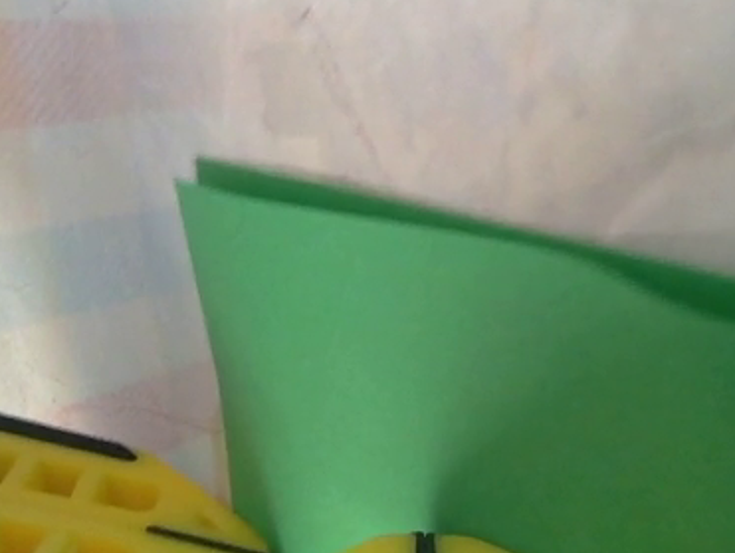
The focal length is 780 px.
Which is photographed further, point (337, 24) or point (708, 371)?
point (337, 24)

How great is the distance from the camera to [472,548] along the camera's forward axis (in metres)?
0.084

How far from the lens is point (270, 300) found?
10.9 centimetres

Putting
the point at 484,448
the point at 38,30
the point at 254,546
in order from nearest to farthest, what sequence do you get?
the point at 484,448, the point at 254,546, the point at 38,30

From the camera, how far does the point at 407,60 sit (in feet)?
0.265

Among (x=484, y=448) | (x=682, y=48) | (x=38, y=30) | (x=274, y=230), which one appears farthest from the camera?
(x=38, y=30)

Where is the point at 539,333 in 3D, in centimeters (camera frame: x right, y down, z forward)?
(1.6, 0.5, 7.2)

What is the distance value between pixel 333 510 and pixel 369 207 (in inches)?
1.79

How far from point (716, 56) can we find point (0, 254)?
215mm

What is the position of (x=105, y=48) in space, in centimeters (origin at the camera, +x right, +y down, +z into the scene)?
(-4.5, -4.0, 13.9)

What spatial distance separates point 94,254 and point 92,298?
0.48 inches

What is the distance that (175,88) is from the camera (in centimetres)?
12.2

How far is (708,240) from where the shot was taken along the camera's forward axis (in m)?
0.059

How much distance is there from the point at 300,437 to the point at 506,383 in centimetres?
4.4

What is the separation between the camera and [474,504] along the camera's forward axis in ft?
0.280

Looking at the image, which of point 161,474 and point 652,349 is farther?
point 161,474

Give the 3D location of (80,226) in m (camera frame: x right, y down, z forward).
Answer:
(-0.061, -0.010, 0.170)

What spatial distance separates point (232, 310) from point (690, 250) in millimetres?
75

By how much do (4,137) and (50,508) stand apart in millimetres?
109

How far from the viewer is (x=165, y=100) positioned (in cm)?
12.5

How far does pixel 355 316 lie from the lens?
0.310 ft

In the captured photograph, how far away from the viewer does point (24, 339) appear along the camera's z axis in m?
0.229
